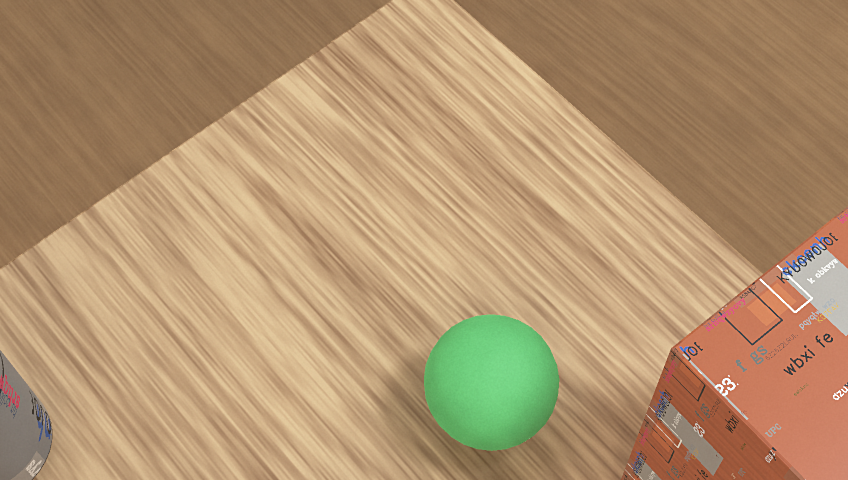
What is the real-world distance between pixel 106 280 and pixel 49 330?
1.35 inches

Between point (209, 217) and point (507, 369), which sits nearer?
point (507, 369)

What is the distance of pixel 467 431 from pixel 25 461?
0.605ft

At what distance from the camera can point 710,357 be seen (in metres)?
0.38

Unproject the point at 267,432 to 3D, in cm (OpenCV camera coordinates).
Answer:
(-6.8, 8.4, 54.8)

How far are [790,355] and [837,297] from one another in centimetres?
2.6

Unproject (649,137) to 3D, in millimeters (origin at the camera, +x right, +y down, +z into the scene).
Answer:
(249, -113, 1383)

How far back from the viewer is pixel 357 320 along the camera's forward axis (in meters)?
0.57

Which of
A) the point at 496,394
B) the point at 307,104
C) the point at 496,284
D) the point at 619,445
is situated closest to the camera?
the point at 496,394

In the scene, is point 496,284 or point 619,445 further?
point 496,284

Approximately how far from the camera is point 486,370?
1.640 feet

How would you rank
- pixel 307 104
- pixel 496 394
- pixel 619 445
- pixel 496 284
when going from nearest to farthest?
1. pixel 496 394
2. pixel 619 445
3. pixel 496 284
4. pixel 307 104

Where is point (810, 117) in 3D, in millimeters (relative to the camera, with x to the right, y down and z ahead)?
(429, -136, 1392)

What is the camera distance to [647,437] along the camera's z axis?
0.44m

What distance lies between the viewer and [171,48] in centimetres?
145.4

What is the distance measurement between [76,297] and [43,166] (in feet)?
2.78

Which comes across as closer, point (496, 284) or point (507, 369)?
point (507, 369)

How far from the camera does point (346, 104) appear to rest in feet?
2.07

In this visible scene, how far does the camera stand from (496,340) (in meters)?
0.51

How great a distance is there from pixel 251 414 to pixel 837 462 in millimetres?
273

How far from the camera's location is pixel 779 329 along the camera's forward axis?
38.2 cm

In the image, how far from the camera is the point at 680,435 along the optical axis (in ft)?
1.36

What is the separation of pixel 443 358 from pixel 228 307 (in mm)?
120
